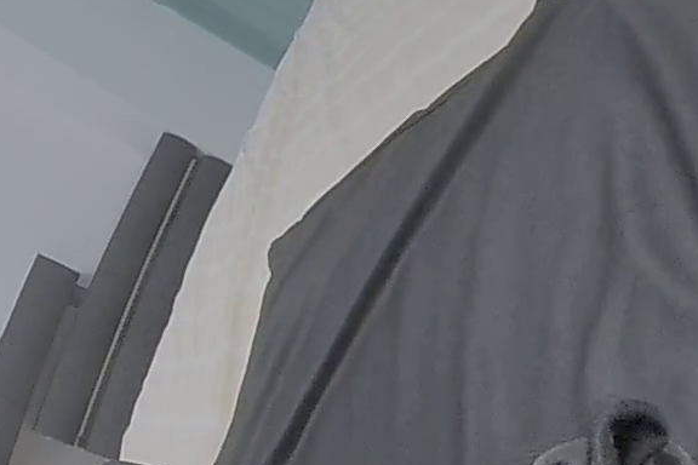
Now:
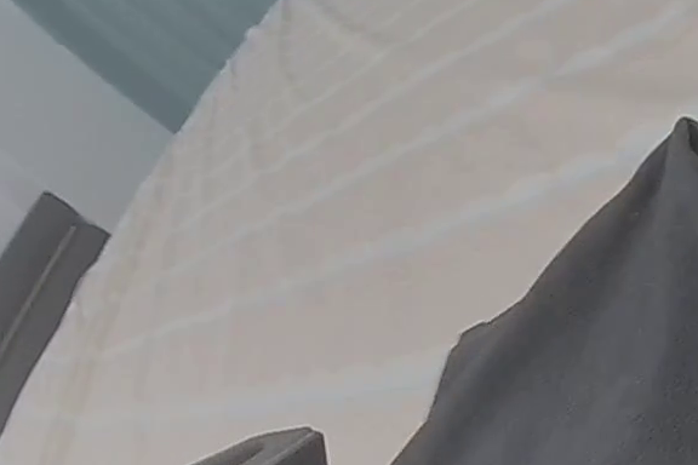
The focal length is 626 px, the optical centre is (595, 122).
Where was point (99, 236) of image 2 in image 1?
[222, 155]
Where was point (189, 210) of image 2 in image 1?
[338, 45]
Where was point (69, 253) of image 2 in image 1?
[194, 180]
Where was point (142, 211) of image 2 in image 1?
[287, 76]
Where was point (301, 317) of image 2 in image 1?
[456, 16]
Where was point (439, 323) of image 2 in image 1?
out of view
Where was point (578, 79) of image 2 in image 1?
out of view
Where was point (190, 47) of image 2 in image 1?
out of view
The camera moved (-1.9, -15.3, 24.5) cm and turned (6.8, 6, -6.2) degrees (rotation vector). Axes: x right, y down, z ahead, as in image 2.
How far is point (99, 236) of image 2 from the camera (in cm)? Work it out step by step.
In image 1: (222, 155)
Lens distortion: too large to triangulate
Depth ~ 178.0 cm
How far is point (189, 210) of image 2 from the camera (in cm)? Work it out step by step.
In image 1: (338, 45)
Lens distortion: too large to triangulate
Depth ~ 61.4 cm
